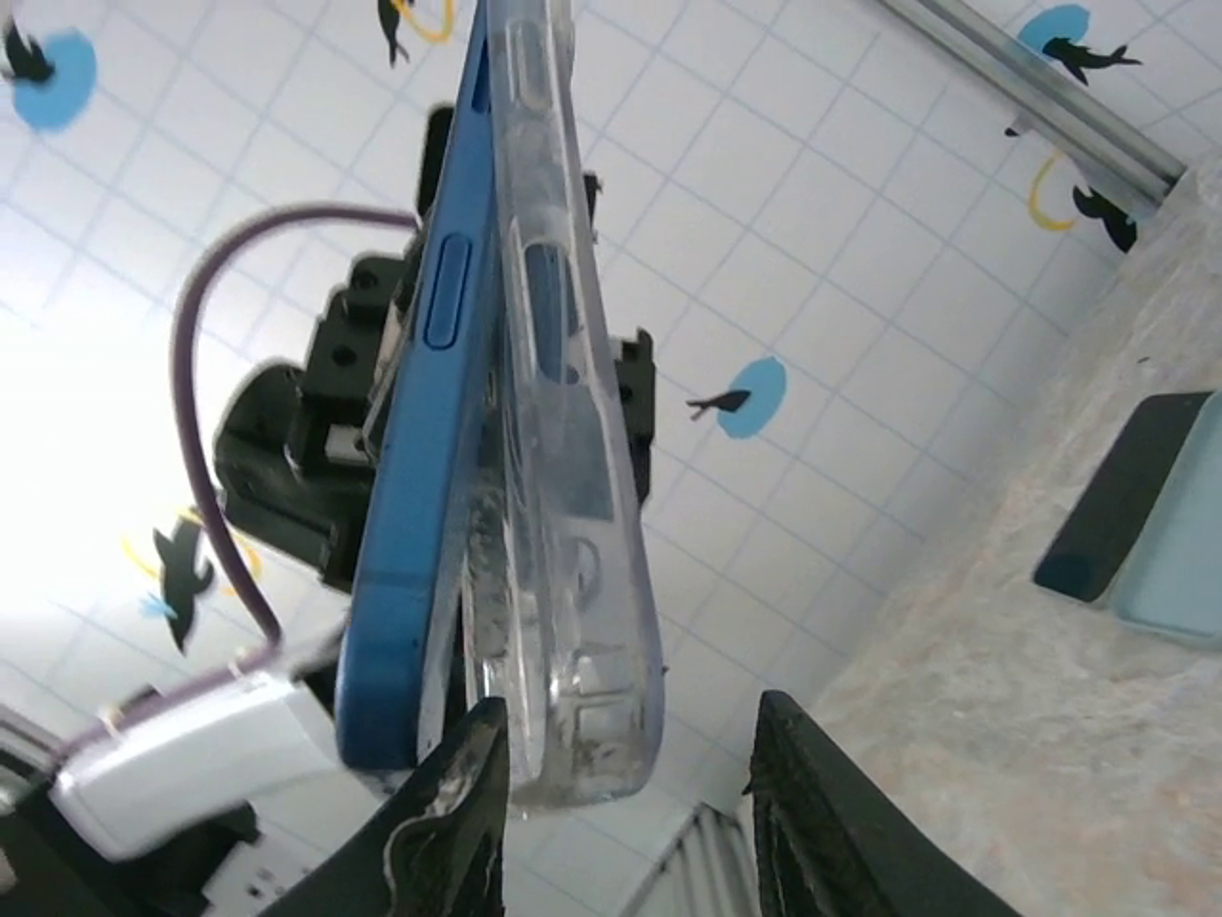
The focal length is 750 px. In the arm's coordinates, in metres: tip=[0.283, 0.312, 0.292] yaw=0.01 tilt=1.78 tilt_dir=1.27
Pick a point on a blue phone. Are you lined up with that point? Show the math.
Blue phone: at (411, 478)
Spot straight below the gripper: below the picture
Offset right in the picture ≈ 0.017 m
Offset up in the picture ≈ -0.018 m (as if seen from straight overhead; perspective puts the point's pixel above the landing spot)
Picture right, in the arm's axes = (cos(yaw), sin(yaw)) = (cos(0.01), sin(0.01)) = (1.000, 0.010)
Picture up, in the arm's axes = (-sin(yaw), cos(yaw)) = (-0.010, 1.000)
Move = offset right * picture right + offset up * picture up = 0.017 * (1.000, 0.010) + (-0.018) * (-0.010, 1.000) = (0.017, -0.018) m
New position = tip + move = (0.283, 0.312) + (0.017, -0.018) = (0.300, 0.294) m
Distance to move = sqrt(0.017^2 + (-0.018)^2) = 0.025 m
Lined up (within 0.02 m)? 0.025 >= 0.02, so no
